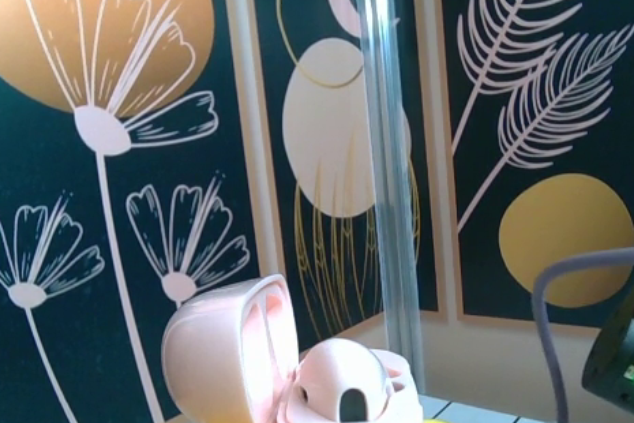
The seated earbud at (342, 382) is approximately 1.3 centimetres in width.
The photo places the seated earbud at (342, 382) at a depth of 7.0 centimetres.
